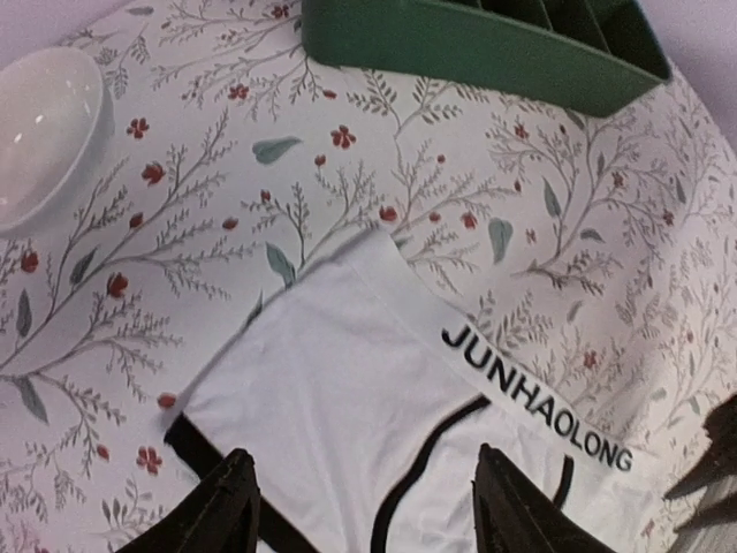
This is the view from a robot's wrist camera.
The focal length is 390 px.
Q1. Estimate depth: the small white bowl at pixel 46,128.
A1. 7.3 inches

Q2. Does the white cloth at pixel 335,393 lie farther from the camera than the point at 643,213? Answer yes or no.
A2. No

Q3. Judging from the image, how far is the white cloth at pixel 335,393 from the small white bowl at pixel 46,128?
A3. 9.9 inches

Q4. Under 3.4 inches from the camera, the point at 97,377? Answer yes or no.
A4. No

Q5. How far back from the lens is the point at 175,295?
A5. 8.3 inches

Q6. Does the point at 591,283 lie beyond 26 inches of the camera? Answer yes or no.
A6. No

